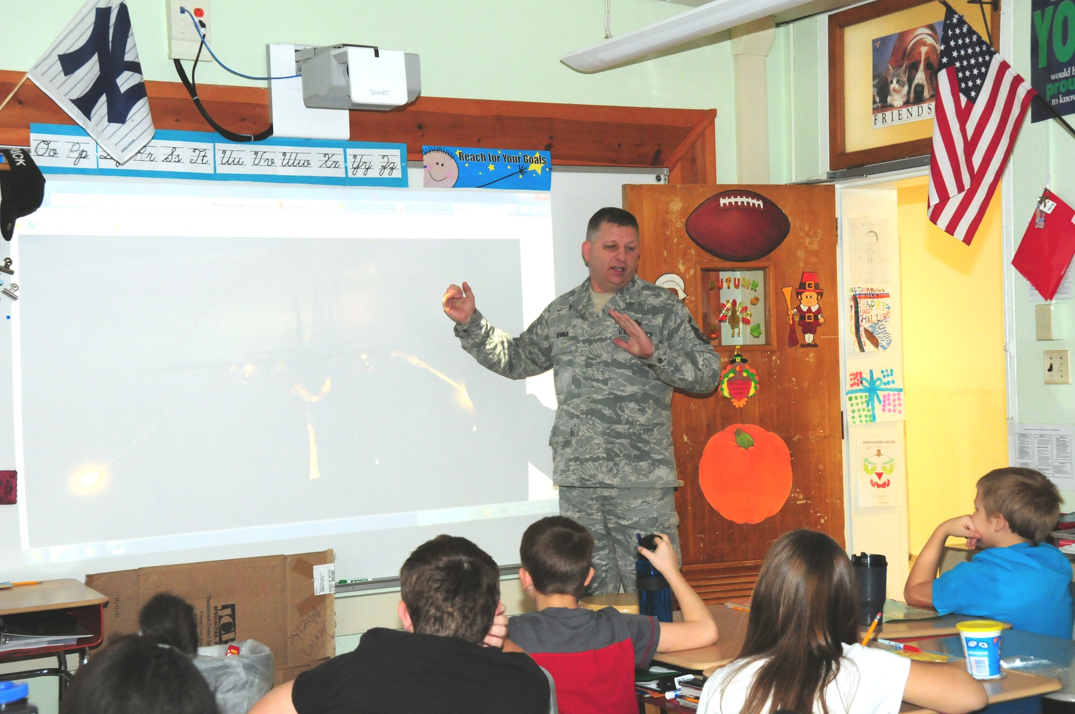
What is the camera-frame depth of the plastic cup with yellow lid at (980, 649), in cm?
190.9
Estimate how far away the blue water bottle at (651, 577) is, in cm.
241.8
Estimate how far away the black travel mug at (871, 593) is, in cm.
225.8
